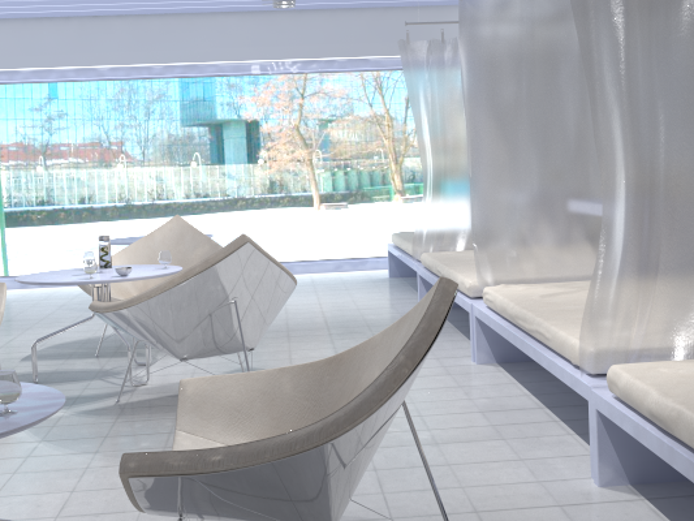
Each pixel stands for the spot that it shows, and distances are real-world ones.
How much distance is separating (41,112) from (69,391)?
7230 mm

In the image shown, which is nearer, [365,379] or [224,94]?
[365,379]

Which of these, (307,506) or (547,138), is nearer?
(307,506)

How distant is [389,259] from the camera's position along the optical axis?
33.3ft

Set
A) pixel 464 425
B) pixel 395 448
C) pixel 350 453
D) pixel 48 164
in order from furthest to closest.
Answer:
pixel 48 164 > pixel 464 425 > pixel 395 448 > pixel 350 453

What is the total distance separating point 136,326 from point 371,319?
110 inches

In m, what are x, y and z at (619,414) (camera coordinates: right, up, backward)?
(0.78, -0.44, -3.32)

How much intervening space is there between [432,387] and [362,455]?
9.05 ft

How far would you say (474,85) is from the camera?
5704 mm

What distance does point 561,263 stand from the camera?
5863 millimetres

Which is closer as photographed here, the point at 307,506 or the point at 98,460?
the point at 307,506

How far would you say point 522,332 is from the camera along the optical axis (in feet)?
15.7

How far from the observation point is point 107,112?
40.4 feet

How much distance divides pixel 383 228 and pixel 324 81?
67.5 inches

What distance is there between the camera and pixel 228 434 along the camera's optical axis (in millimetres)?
3066

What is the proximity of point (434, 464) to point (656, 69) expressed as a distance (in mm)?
1509

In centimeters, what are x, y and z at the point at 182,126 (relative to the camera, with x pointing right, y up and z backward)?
(-175, 143, -1236)

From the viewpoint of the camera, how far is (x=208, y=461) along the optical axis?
2.35 meters

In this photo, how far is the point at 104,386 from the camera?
18.8 ft

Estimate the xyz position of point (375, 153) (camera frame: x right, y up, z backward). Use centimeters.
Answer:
(31, 117, -1251)

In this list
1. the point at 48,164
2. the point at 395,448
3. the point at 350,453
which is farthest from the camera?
the point at 48,164

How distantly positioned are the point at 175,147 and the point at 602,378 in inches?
360

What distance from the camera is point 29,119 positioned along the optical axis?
12.3 meters
